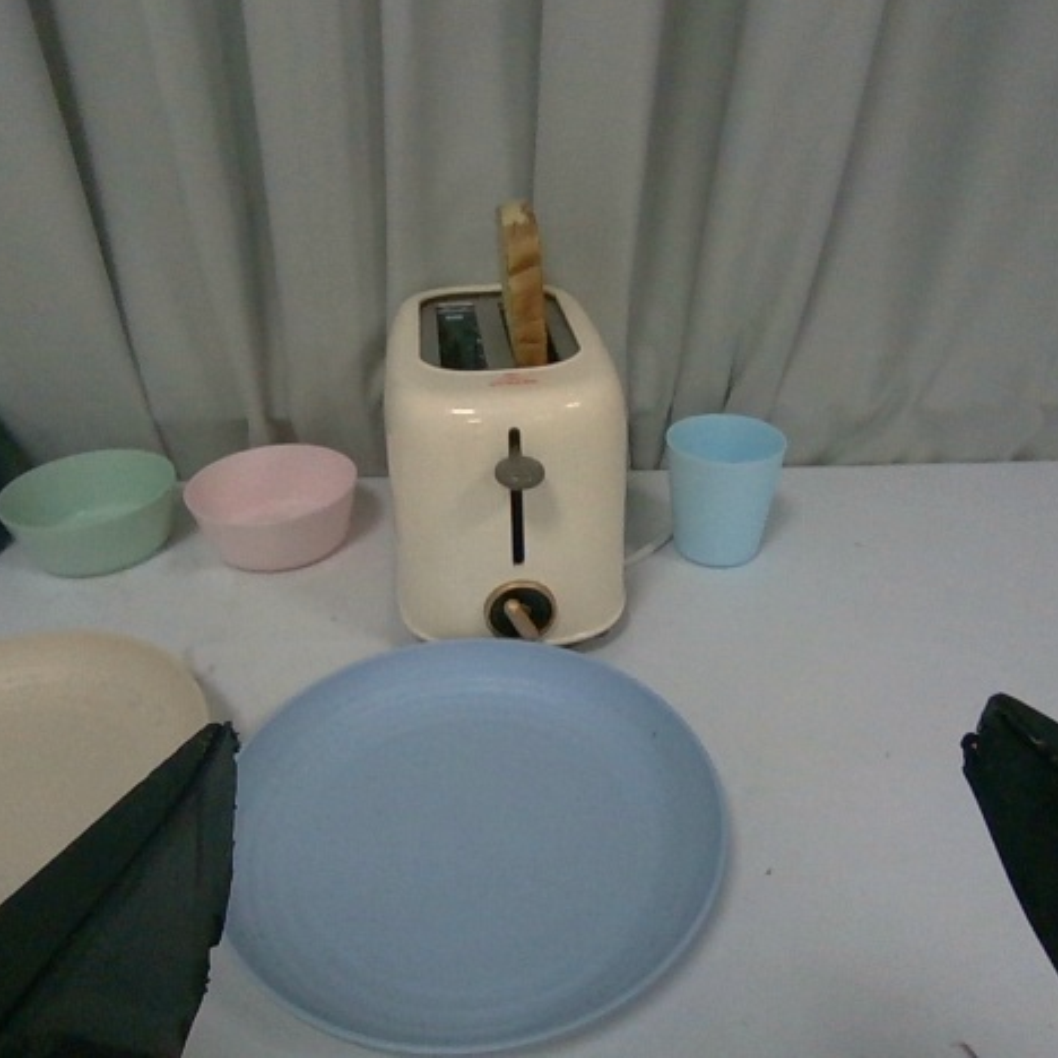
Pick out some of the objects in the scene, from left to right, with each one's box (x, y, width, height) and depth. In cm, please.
1. pink bowl: [183, 443, 174, 129], 66.3 cm
2. blue plate: [228, 640, 500, 413], 40.1 cm
3. cream toaster: [384, 285, 242, 359], 43.4 cm
4. bread slice: [497, 201, 52, 165], 48.3 cm
5. blue cup: [667, 414, 120, 153], 55.4 cm

